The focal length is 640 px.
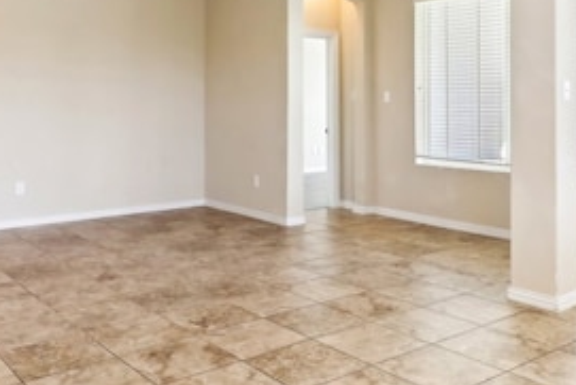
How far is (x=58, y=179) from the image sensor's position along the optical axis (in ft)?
23.2

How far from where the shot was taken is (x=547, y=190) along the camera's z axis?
396 cm

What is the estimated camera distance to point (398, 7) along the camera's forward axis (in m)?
6.88

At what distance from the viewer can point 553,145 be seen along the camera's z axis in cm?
390

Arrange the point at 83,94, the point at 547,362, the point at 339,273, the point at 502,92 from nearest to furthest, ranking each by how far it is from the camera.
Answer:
1. the point at 547,362
2. the point at 339,273
3. the point at 502,92
4. the point at 83,94

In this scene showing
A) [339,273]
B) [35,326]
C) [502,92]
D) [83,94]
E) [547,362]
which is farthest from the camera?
[83,94]

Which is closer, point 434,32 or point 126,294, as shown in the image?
point 126,294

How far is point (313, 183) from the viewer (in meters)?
8.12

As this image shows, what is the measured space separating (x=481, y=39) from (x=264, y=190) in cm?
282

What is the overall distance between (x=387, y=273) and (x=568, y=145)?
1.69 metres

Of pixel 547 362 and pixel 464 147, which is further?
pixel 464 147

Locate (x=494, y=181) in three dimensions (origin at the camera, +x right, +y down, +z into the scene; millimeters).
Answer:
(2010, -121, 6162)

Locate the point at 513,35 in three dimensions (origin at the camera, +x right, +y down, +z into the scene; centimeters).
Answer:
(147, -103, 401)

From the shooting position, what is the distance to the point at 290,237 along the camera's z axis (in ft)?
20.7

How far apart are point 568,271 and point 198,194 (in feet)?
16.3

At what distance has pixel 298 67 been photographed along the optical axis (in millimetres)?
6693

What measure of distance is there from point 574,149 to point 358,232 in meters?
2.77

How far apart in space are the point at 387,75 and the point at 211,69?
2.21 m

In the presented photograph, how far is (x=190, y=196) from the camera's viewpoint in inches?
316

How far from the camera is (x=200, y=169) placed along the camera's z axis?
807 cm

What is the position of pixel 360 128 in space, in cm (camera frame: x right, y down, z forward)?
(86, -77, 743)

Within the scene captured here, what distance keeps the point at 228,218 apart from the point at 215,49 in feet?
6.79

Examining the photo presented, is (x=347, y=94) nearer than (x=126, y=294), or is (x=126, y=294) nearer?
(x=126, y=294)
